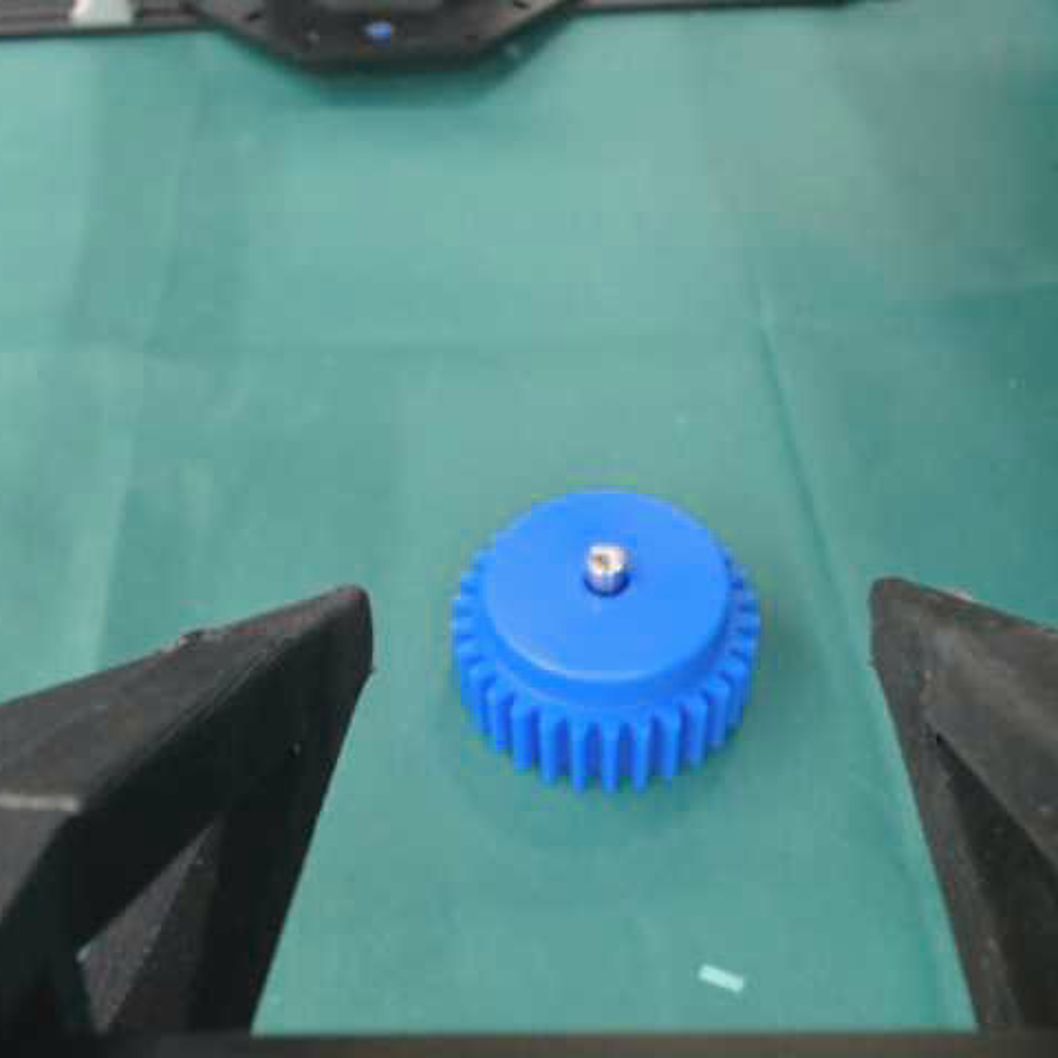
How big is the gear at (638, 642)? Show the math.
Actual size ≈ 8.7 cm
Edges: (452, 642), (757, 642)
Size in pixels = 757 - 452 = 305 px
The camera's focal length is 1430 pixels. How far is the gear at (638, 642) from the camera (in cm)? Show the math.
Distance from the camera = focal length × actual size / size in pixels = 1430 × 8.7 / 305 = 40.8 cm
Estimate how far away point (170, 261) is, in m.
0.554
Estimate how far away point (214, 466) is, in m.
0.482
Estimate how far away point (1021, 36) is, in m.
0.678
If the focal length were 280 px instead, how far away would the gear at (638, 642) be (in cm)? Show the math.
Distance from the camera = focal length × actual size / size in pixels = 280 × 8.7 / 305 = 8.0 cm
